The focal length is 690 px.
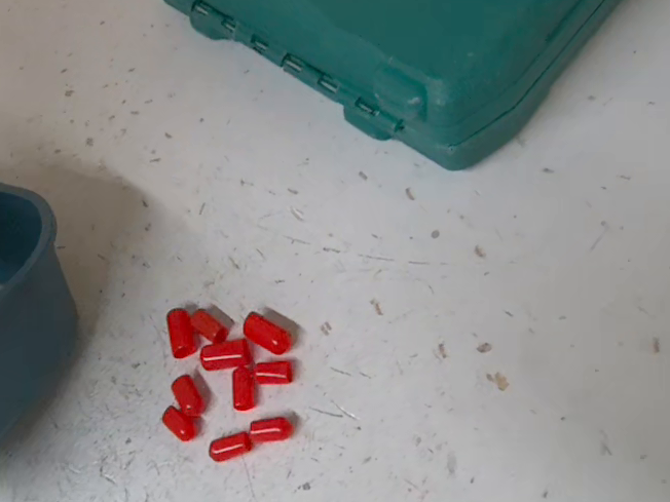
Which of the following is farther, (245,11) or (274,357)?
(245,11)

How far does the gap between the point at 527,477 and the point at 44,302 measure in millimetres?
210

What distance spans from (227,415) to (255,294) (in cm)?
5.6

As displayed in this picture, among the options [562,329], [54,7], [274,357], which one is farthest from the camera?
[54,7]

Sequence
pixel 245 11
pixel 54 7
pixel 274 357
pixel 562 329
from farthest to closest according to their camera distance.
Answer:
pixel 54 7, pixel 245 11, pixel 274 357, pixel 562 329

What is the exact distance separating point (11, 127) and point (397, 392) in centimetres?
29.8

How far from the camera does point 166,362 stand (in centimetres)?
32.4

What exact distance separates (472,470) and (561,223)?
102 millimetres

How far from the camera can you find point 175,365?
323 millimetres

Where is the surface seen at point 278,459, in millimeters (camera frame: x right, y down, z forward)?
(-25, 84, 289)

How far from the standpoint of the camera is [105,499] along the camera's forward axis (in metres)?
0.302

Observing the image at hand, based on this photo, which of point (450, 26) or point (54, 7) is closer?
point (450, 26)

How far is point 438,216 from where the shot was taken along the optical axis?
319 millimetres

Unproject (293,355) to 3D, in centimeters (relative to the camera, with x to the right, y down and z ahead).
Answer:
(-2.0, 4.5, 30.9)

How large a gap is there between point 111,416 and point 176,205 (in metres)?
0.109

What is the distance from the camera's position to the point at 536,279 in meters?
0.295

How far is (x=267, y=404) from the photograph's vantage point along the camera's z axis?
30.2cm

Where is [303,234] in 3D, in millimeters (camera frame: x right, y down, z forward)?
(-17, -6, 335)

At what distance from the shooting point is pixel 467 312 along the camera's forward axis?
297 millimetres

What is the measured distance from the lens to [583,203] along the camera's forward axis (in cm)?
30.4

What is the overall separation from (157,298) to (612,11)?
0.785ft

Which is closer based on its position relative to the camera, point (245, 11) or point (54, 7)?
point (245, 11)

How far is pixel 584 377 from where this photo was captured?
0.274 metres
